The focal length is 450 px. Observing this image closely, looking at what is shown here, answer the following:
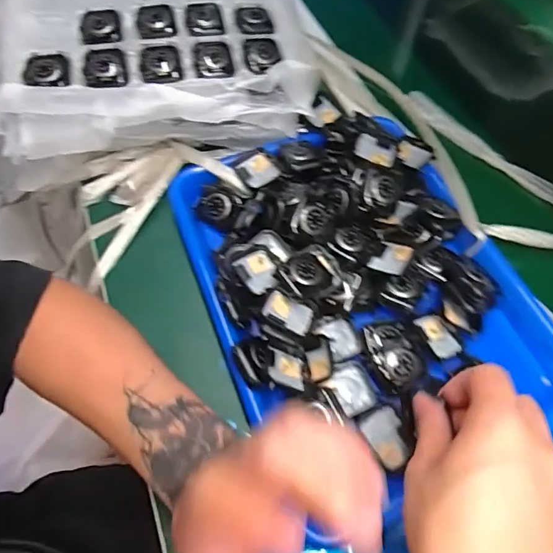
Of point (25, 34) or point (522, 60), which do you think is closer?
point (25, 34)

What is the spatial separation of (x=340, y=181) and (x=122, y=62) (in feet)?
0.758

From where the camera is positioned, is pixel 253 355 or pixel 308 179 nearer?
pixel 253 355

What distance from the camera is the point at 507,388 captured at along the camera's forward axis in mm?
242

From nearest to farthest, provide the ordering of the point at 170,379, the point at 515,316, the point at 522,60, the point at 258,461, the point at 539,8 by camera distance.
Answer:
the point at 258,461 < the point at 170,379 < the point at 515,316 < the point at 539,8 < the point at 522,60

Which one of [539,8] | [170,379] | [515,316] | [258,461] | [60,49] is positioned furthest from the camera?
[539,8]

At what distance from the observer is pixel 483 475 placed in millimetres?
213

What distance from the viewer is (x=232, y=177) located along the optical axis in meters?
0.432

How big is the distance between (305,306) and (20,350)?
21.1 cm

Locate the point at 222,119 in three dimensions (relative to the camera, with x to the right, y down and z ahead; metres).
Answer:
(-0.052, -0.151, 0.429)

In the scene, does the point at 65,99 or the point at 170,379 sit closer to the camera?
the point at 170,379

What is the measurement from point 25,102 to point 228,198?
0.187 metres

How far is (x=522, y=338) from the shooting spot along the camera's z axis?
37.2cm

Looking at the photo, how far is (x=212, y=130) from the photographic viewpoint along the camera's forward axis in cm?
44.3

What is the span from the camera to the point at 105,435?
309 millimetres

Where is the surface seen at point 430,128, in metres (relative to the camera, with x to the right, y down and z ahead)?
(0.181, -0.174, 0.508)

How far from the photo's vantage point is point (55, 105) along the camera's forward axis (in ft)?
1.269

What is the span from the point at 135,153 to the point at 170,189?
2.60 inches

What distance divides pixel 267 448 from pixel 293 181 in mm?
281

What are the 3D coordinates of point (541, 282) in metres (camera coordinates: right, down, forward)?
(0.264, 0.006, 0.436)

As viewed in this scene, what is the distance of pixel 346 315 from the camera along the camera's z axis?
37.7 cm

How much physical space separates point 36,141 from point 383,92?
1.222 ft

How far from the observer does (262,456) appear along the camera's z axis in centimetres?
18.3
